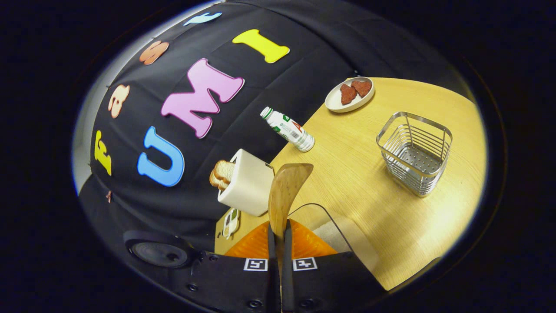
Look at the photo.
1. Quick check: how far is the white toaster @ <245, 182> from the plate @ <335, 101>? (Unit: m) Digits only.
0.440
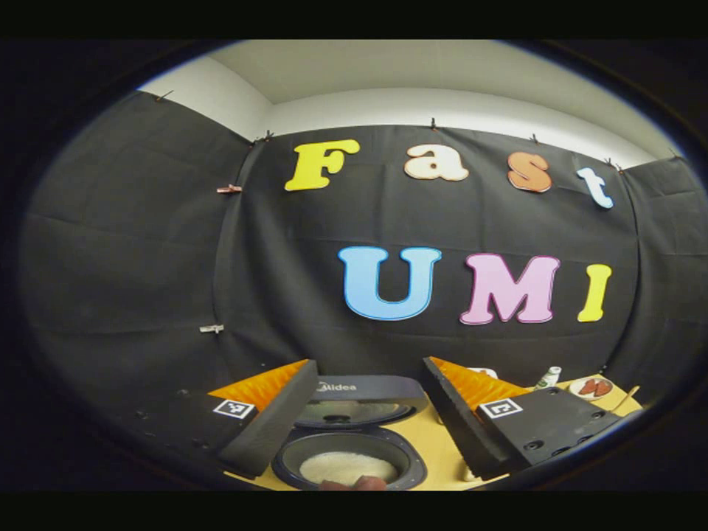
2. Quick check: how far is the point at <192, 151> from the point at <320, 233>? (Unit: m) Digits only.
0.683
